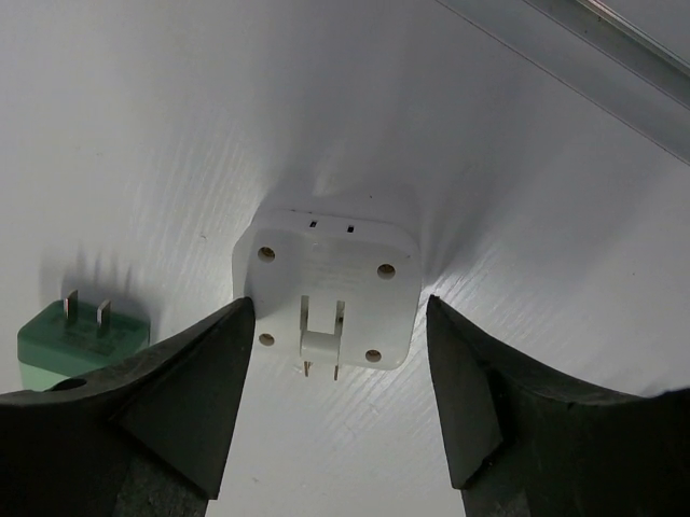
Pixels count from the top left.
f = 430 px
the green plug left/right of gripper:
Left.
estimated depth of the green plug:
6.3 inches.
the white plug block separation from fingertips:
0.5 inches.
